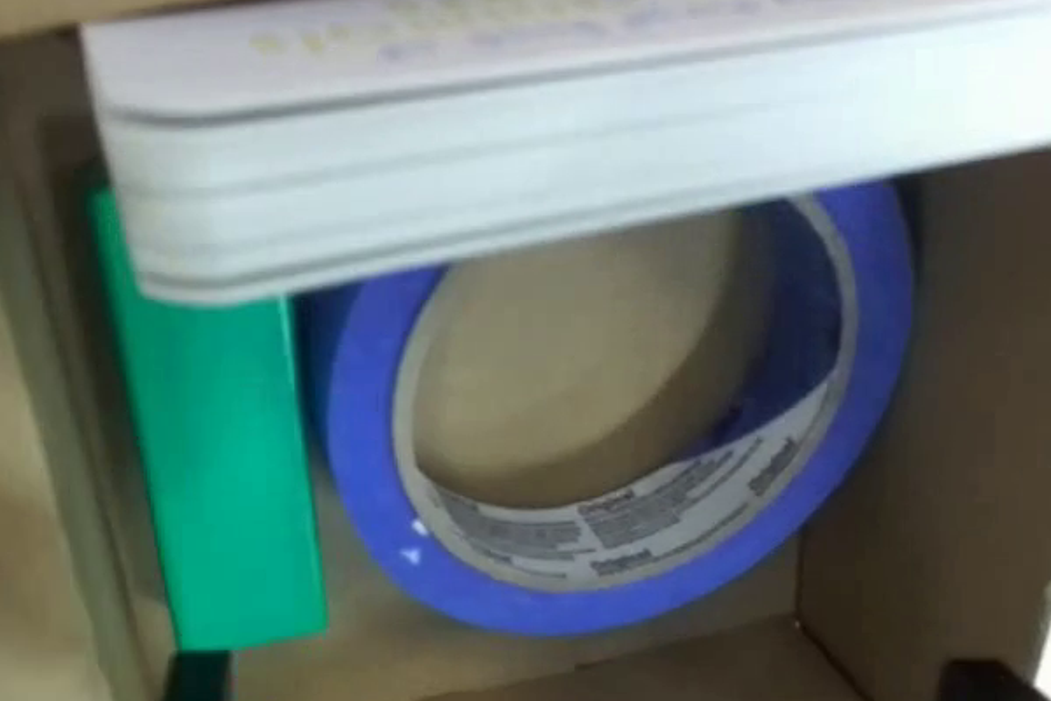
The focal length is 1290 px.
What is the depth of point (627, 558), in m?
0.241
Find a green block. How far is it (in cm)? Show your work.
Pixel: (205, 356)
Edge pixels: (135, 425), (298, 393)
Size in the image = sqrt((298 - 135)**2 + (425 - 393)**2) = 166 px
Physical size ~ 2.7 cm
Distance = focal length * physical size / size in the image = 1290 * 2.7 / 166 = 21.0 cm
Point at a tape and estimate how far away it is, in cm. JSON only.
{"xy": [587, 566], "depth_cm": 24.1}
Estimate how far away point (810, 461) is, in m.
0.230
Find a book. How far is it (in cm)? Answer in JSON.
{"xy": [377, 128], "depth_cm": 10.2}
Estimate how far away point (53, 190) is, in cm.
19.5
